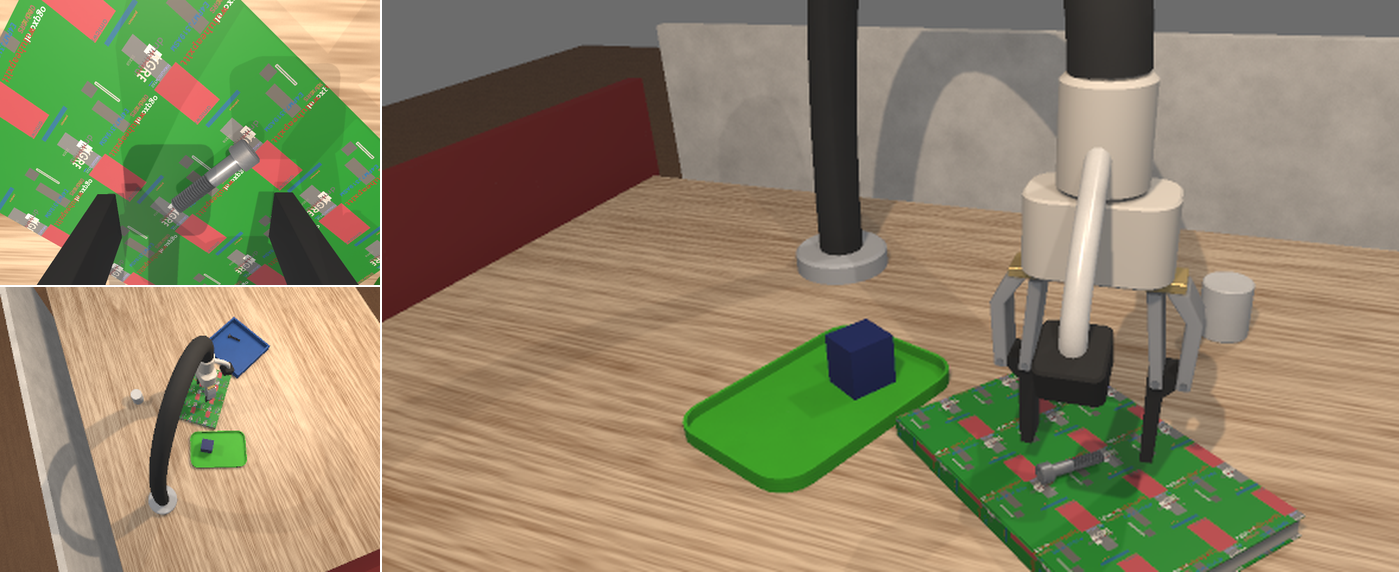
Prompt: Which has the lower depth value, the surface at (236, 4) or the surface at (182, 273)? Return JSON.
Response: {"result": "surface at (236, 4)"}

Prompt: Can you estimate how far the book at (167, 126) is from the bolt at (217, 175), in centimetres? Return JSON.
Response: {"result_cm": 3.0}

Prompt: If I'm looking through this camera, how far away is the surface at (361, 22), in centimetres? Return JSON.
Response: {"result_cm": 11.0}

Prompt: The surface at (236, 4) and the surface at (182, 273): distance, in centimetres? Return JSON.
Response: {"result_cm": 13.7}

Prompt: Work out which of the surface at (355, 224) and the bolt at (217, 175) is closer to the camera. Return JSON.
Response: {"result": "bolt at (217, 175)"}

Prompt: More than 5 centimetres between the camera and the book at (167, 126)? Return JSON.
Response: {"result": true}

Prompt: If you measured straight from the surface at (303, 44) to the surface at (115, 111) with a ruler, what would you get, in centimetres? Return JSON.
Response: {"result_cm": 8.8}

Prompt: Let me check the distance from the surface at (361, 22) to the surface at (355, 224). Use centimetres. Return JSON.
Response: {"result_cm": 9.6}

